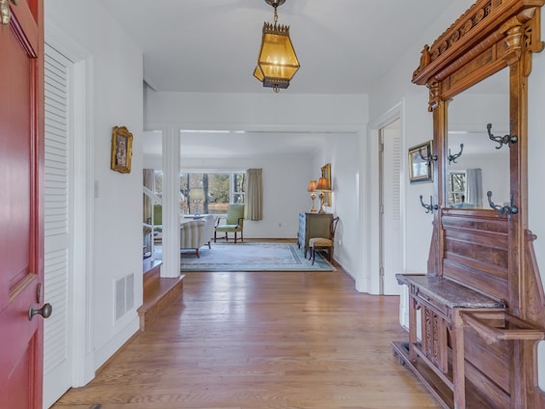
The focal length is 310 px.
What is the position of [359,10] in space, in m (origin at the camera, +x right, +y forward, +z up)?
(0.59, 2.06, 1.31)

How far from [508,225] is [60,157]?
2.33 m

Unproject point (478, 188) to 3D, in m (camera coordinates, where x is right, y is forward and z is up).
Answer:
(1.07, 1.58, 0.08)

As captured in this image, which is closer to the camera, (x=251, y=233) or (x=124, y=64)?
(x=124, y=64)

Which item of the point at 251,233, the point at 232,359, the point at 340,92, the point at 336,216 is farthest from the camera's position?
the point at 251,233

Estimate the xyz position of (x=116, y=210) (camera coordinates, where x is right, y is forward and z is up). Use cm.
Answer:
(-112, 223, -5)

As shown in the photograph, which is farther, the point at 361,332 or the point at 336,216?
the point at 336,216

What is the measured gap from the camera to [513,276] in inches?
52.3

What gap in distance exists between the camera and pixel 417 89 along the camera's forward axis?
246 cm

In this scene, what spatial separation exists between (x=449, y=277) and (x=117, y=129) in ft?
7.77

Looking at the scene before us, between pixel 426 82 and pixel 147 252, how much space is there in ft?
13.5

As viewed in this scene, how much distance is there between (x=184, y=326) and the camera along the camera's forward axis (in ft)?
8.90

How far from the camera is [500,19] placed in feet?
4.30

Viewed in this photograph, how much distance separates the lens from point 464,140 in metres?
1.70

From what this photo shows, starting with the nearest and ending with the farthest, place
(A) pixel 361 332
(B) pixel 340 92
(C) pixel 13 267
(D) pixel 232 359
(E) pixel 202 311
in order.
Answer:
(C) pixel 13 267, (D) pixel 232 359, (A) pixel 361 332, (E) pixel 202 311, (B) pixel 340 92

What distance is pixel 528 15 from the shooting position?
48.8 inches

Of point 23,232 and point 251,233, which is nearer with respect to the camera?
point 23,232

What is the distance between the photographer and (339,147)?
17.1 ft

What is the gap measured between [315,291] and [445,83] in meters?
2.63

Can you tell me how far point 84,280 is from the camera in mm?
1893

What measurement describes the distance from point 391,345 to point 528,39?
2056mm

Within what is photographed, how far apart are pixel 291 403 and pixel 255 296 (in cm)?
185

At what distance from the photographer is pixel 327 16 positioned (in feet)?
7.02
